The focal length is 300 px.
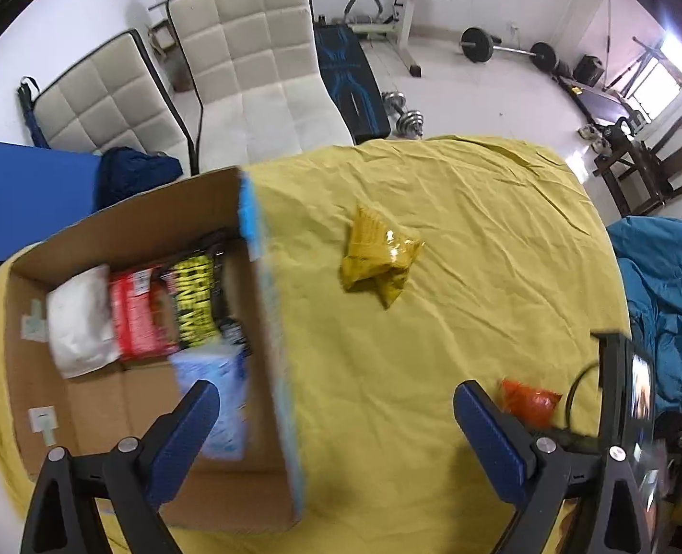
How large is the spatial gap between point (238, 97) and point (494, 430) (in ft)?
3.247

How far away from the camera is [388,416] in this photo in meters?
0.252

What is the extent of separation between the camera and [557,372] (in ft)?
0.846

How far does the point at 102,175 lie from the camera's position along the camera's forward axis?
56.3 centimetres

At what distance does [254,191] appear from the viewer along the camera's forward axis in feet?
0.949

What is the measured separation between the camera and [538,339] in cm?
27.1

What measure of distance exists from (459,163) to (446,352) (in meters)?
0.229

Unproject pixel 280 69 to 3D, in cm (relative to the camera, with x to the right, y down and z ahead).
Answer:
(-17.9, -64.8, 73.4)

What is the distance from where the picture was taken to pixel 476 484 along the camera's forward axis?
22.9 cm

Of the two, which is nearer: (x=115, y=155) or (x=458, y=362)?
(x=458, y=362)

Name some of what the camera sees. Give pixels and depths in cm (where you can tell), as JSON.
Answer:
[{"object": "red pack", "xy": [136, 314], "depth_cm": 23.4}, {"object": "blue packet", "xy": [218, 379]}, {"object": "yellow snack packet", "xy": [379, 259], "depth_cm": 25.4}, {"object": "cardboard box", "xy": [141, 240], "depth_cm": 23.6}, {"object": "black-and-yellow pack", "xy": [194, 302], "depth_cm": 23.9}, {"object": "white pouch", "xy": [81, 322], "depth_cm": 20.5}]

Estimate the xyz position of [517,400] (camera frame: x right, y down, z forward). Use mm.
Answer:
(181, 122, 241)

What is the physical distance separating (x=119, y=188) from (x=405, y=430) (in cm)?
80.8

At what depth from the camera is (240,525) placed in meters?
0.130

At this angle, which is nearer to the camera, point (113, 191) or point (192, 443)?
point (192, 443)

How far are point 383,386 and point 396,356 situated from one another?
31 millimetres

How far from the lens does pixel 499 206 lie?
1.031 feet
